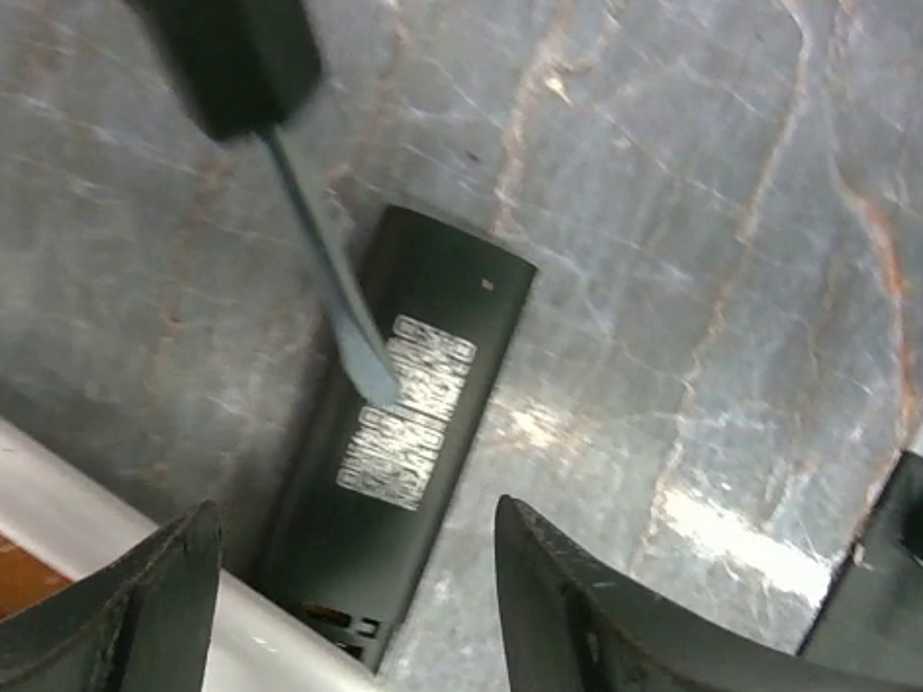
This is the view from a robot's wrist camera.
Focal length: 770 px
gap fingertips the screwdriver at 225,20:
11 cm
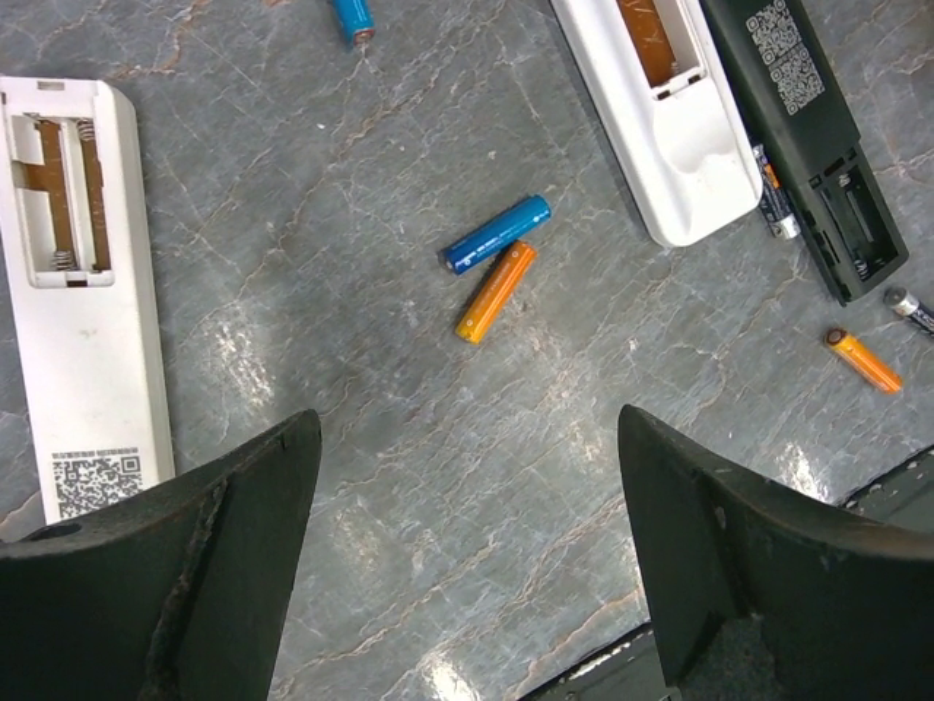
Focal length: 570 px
gap fingertips the orange battery at 491,300:
8 cm
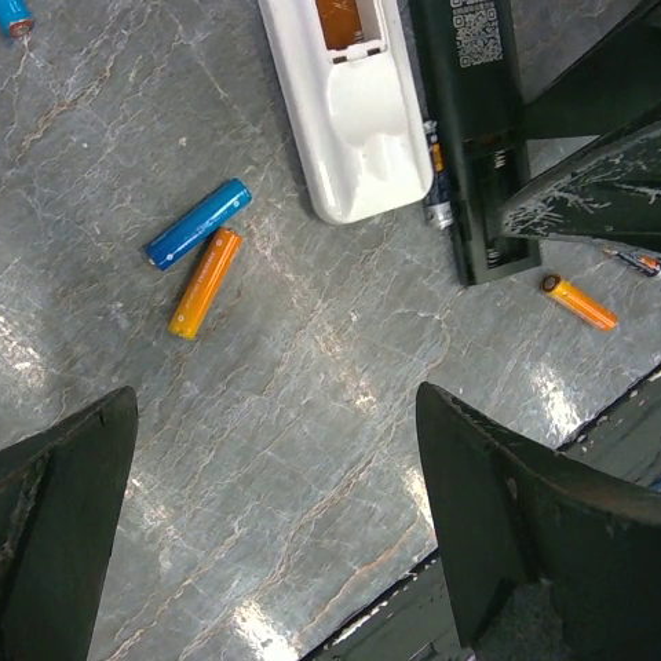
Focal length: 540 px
gap fingertips the orange battery at 216,260:
7 cm
